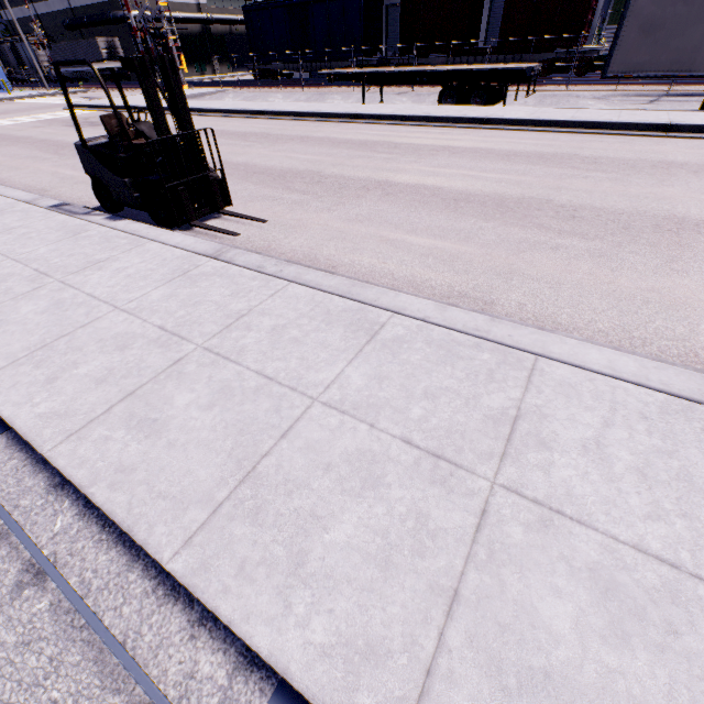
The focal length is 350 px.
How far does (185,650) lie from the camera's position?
5.24 ft

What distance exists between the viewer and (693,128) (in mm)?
9422

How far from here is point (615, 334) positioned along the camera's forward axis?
11.0 feet

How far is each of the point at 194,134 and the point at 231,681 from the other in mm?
6498

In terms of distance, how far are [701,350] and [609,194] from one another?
4529 millimetres

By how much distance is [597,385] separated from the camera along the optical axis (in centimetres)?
251

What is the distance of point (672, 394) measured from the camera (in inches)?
94.8

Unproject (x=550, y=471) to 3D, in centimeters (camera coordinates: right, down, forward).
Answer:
(114, 69, 203)

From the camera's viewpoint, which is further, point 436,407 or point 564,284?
point 564,284

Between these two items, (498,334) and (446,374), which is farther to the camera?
(498,334)

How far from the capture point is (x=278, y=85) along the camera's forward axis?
26.2 m

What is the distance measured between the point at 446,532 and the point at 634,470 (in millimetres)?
1179

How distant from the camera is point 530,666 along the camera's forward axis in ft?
4.59

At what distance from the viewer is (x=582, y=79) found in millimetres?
19078

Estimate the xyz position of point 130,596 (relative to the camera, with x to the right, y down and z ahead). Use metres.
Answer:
(-1.11, 1.23, 1.77)

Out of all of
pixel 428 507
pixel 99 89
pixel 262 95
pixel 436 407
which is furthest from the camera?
pixel 99 89

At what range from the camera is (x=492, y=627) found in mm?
1498

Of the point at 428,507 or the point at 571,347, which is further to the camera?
the point at 571,347

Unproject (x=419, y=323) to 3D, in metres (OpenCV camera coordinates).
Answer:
(0.61, -0.25, 3.16)

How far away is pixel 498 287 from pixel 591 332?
1.07 meters

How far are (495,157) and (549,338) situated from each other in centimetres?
766

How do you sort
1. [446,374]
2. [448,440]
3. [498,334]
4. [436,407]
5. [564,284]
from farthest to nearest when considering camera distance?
[564,284]
[498,334]
[446,374]
[436,407]
[448,440]

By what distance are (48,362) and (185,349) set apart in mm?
1131
